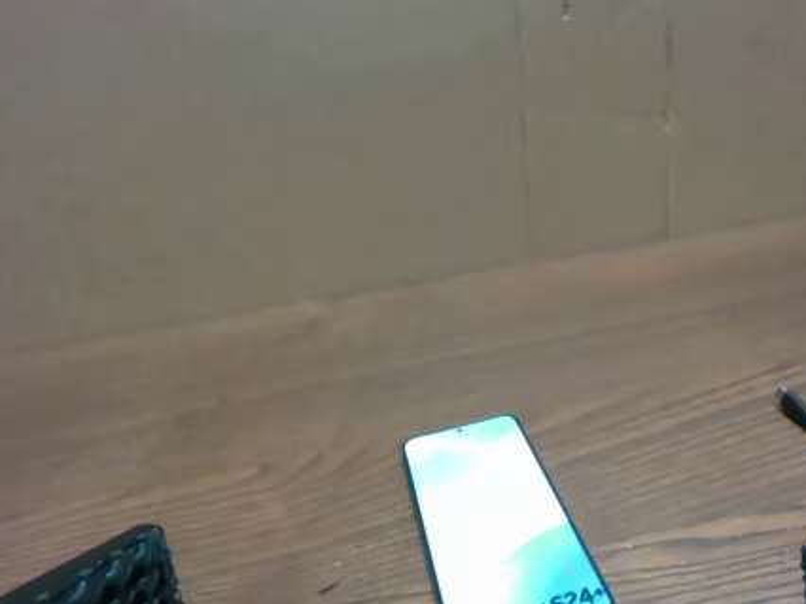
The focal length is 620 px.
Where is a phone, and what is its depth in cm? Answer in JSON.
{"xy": [521, 589], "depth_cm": 28.1}
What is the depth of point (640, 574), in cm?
29.1
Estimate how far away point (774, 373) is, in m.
0.42
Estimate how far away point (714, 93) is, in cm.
60.0
